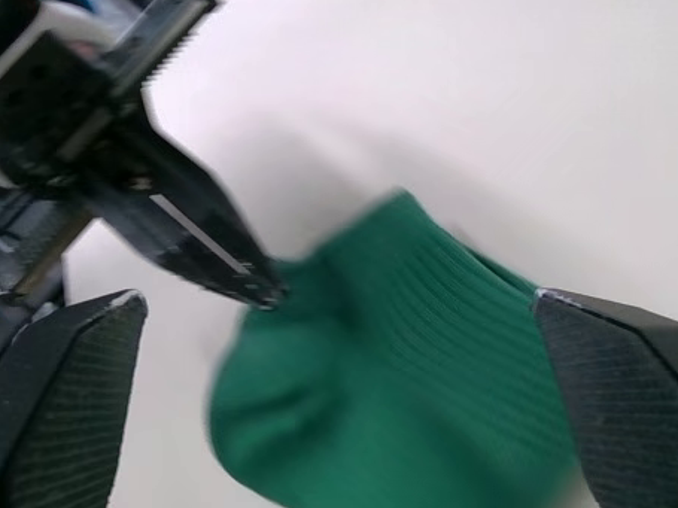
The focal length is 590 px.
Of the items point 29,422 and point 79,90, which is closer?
point 29,422

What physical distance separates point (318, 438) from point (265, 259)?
61 millimetres

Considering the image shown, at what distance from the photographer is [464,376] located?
17.1 cm

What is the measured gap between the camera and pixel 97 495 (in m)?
0.07

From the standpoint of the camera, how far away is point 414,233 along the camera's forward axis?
0.653ft

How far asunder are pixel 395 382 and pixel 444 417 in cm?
2.0

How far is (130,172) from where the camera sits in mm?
176

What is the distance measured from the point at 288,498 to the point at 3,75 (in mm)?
152

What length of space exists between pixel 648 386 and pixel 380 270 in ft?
0.42

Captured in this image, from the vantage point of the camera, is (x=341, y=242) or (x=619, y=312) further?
(x=341, y=242)

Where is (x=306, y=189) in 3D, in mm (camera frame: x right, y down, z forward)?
(-16, -31, 280)

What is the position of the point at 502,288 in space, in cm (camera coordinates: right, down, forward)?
(4.9, 1.0, 17.8)

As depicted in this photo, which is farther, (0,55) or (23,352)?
(0,55)

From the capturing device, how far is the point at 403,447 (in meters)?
0.17

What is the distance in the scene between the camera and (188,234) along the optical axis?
6.56 inches

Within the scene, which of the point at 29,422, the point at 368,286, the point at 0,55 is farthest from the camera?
the point at 368,286

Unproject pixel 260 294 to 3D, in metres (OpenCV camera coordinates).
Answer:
(-0.024, 0.012, 0.173)

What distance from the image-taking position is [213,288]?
172mm

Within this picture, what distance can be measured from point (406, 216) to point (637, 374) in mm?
131

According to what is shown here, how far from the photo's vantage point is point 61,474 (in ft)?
0.21

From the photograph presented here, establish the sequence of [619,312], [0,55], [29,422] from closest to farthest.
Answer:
[29,422] → [619,312] → [0,55]

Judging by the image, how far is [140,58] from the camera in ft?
0.58

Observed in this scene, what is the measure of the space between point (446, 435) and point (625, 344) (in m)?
0.10
